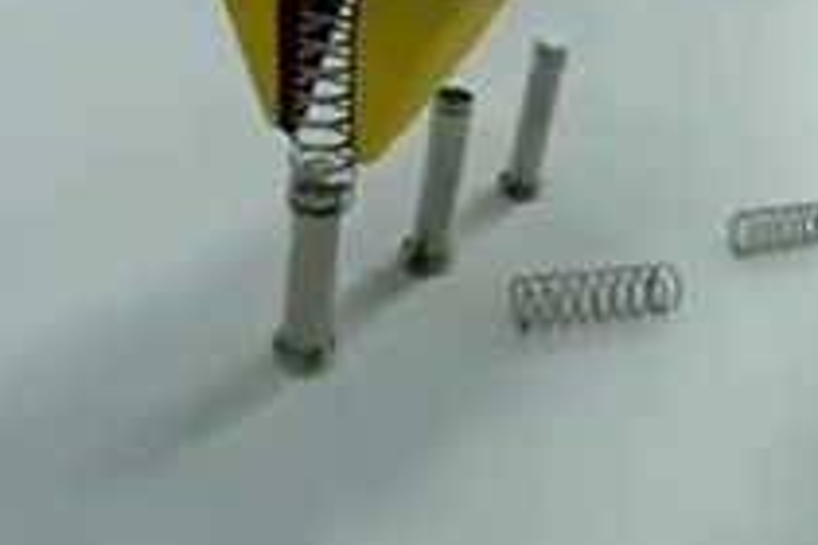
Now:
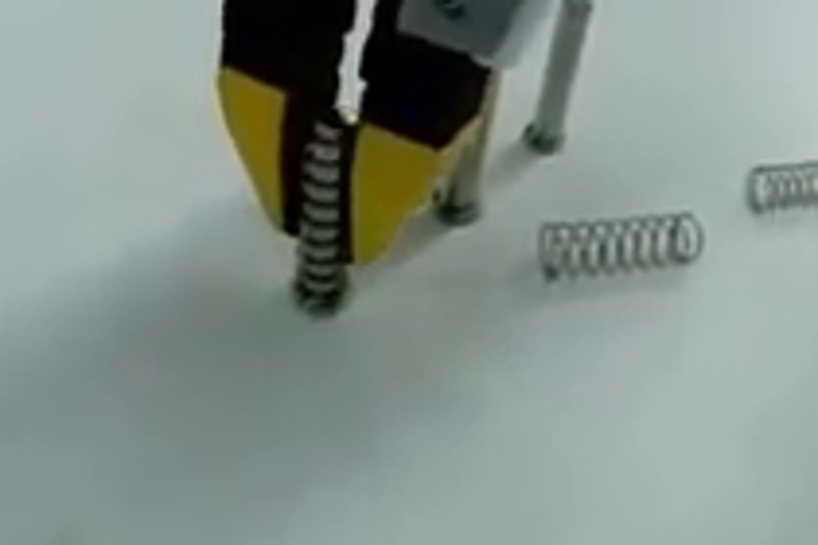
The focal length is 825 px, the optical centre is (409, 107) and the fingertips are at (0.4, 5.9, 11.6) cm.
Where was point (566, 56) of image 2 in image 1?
[541, 102]
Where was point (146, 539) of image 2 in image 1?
out of view
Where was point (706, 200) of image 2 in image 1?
[686, 248]
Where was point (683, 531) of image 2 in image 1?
out of view
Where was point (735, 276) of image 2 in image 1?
[717, 322]
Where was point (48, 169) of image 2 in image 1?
[35, 213]
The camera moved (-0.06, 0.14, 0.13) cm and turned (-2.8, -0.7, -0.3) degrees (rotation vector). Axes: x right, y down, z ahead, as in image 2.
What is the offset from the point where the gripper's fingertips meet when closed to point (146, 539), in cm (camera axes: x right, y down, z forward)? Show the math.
Match in image 1: out of view, so can't triangulate
Depth by eye ~ 15.1 cm
Right of the camera ~ -5.6 cm
Down from the camera ~ 9.1 cm
From the fingertips = (right, down, depth) - fingertips = (-5.6, 9.1, 15.1) - (0.4, 5.9, 11.6) = (-6.0, 3.2, 3.5) cm
Would closing now pinch that exact spot? no
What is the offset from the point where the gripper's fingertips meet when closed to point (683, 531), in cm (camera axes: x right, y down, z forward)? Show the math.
Match in image 1: out of view, so can't triangulate
Depth by eye ~ 16.5 cm
Right of the camera ~ 6.3 cm
Down from the camera ~ 9.8 cm
From the fingertips = (right, down, depth) - fingertips = (6.3, 9.8, 16.5) - (0.4, 5.9, 11.6) = (5.9, 3.9, 4.9) cm
Would closing now pinch that exact spot? no
